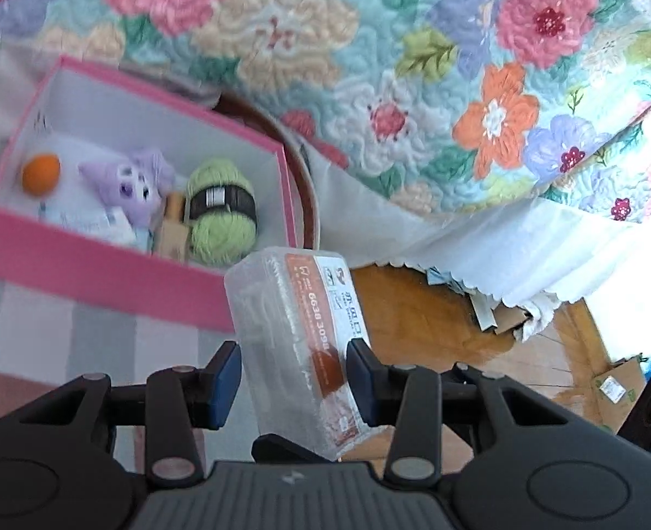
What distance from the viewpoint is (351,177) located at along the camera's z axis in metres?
0.518

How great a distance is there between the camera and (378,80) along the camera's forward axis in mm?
416

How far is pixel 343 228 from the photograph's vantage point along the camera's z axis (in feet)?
1.853

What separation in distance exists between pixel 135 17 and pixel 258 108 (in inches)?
7.39

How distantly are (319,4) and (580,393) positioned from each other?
67.58 inches

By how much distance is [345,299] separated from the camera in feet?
0.550

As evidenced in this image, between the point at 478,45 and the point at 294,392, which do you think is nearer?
the point at 294,392

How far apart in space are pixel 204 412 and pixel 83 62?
0.391 metres

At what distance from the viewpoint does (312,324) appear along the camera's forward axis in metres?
0.147

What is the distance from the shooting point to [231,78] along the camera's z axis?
1.385 ft

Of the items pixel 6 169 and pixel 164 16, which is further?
pixel 164 16

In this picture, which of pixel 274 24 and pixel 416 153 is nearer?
pixel 274 24

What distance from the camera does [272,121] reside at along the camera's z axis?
471mm

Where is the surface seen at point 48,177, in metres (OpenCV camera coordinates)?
(-0.272, -0.086, 0.329)

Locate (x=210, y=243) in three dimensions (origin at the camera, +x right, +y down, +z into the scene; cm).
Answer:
(-12.1, -2.3, 42.0)

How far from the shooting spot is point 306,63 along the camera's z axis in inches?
15.41

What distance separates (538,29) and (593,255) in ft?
1.415

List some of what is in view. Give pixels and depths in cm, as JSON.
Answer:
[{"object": "purple plush", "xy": [135, 180], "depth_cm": 39.0}, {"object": "floral quilt", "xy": [341, 27], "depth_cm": 35.7}, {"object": "pink box", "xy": [77, 256], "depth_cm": 27.2}, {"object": "orange ball", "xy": [41, 172], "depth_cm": 32.2}]
